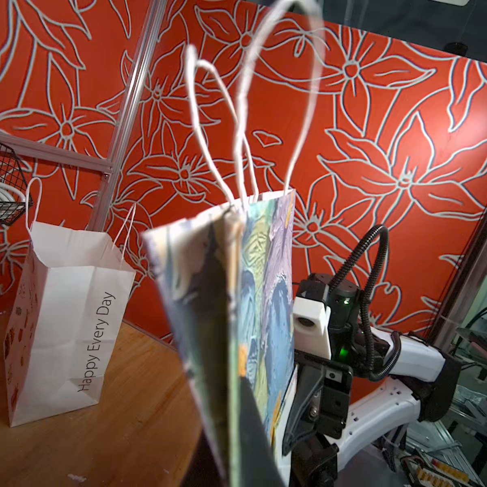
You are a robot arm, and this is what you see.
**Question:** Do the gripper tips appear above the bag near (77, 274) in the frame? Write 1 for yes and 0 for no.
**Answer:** 0

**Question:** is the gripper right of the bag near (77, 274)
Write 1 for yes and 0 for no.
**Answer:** 1

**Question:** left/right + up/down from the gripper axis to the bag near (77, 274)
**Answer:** left: 0.253 m; down: 0.167 m

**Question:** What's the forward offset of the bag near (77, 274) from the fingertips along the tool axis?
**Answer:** 0.309 m

